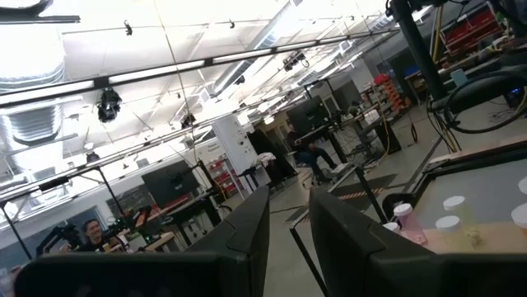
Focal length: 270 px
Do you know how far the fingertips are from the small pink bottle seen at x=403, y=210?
approximately 0.357 m

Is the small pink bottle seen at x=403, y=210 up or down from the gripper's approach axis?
down

